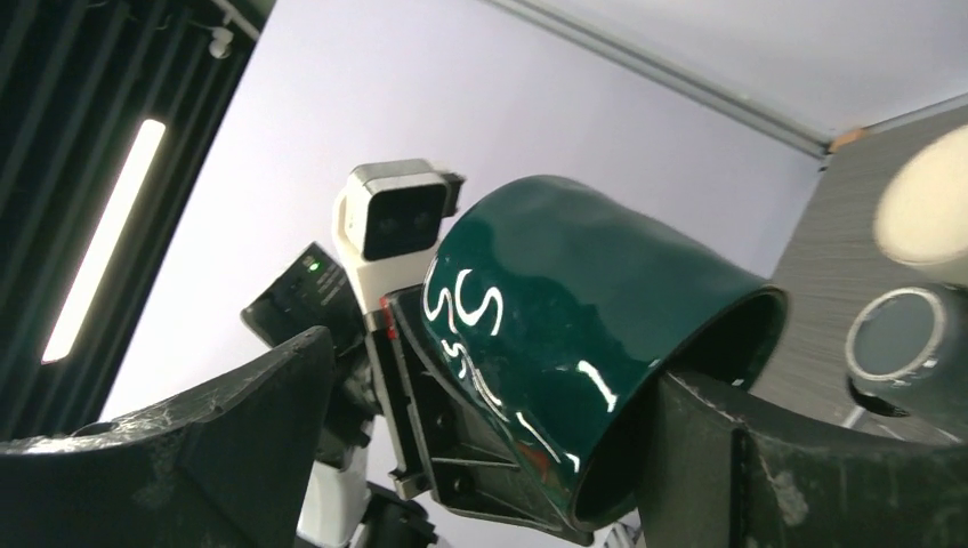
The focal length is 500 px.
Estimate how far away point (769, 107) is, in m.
0.792
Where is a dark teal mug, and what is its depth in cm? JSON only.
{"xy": [579, 299], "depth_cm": 11.9}
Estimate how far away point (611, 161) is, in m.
0.830
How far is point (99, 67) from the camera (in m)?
1.685
